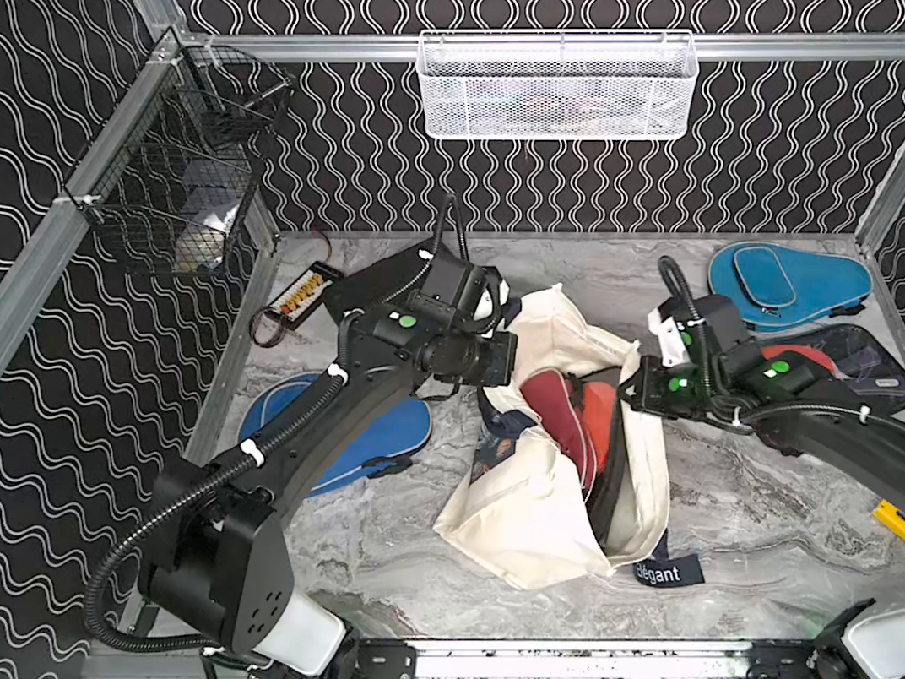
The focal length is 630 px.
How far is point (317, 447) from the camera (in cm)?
48.7
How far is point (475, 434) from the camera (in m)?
0.954
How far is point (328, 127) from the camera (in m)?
1.089
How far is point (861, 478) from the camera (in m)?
0.533
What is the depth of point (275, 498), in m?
0.446
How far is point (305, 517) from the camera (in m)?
0.887
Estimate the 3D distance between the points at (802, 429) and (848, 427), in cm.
4.7
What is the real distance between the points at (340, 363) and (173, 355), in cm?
56.5
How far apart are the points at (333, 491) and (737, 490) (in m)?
0.583
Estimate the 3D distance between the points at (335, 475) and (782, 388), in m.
0.624
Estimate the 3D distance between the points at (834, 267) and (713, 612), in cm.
63.6
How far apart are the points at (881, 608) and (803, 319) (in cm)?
52.6
